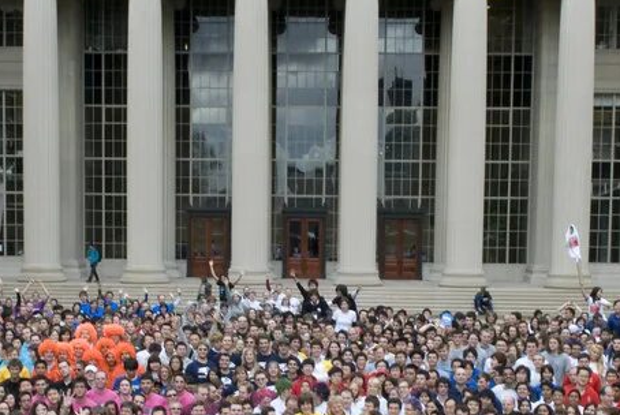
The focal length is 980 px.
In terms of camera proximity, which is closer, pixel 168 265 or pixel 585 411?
pixel 585 411

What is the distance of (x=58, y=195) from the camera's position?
125ft

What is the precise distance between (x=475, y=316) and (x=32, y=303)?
13070 millimetres

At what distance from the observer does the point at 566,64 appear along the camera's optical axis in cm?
3814

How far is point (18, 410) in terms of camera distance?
13.6 meters

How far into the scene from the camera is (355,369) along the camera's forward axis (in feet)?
55.1

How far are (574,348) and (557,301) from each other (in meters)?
17.7

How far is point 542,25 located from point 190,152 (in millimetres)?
15521

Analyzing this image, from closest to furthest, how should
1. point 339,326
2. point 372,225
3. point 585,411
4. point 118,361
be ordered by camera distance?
point 585,411
point 118,361
point 339,326
point 372,225

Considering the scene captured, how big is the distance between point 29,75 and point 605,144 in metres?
23.7

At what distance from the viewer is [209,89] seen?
42657 millimetres

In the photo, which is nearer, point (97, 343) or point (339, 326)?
point (97, 343)

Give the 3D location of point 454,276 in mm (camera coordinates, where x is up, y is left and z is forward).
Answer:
(-2660, -5471, 37579)

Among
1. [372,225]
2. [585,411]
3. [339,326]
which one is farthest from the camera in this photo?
[372,225]

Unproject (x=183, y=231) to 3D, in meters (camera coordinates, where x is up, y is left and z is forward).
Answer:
(-1.06, 5.55, 42.73)

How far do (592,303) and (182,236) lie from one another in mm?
20226

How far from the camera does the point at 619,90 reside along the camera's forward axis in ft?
138

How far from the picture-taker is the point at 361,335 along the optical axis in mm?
21317

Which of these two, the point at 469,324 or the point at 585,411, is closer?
the point at 585,411

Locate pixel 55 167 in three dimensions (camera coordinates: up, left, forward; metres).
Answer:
(1.56, 9.90, 37.84)

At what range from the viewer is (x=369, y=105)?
3747 centimetres

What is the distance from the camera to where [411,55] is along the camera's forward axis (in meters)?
42.7

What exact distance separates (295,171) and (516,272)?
10.4 metres
